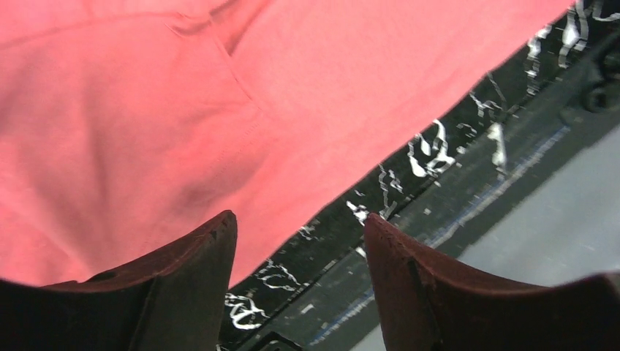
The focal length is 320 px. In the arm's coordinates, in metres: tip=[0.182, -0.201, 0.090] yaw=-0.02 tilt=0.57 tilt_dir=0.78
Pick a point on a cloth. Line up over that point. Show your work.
Cloth: pixel (192, 107)
Where the gripper would land: (256, 159)
Gap right in the picture ≈ -0.034 m
Gap up in the picture ≈ 0.037 m
Picture right, in the arm's axes = (cos(yaw), sin(yaw)) = (cos(-0.02), sin(-0.02)) = (1.000, -0.020)
Picture up, in the arm's axes = (-sin(yaw), cos(yaw)) = (0.020, 1.000)
Move = gap right × picture right + gap up × picture up = -0.034 × (1.000, -0.020) + 0.037 × (0.020, 1.000) = (-0.033, 0.038) m
Goal = tip + move = (0.182, -0.201) + (-0.033, 0.038) = (0.149, -0.163) m
Length of the move = √((-0.033)² + 0.038²) = 0.050 m
Already lined up (within 0.02 m)? 0.050 ≥ 0.02, so no
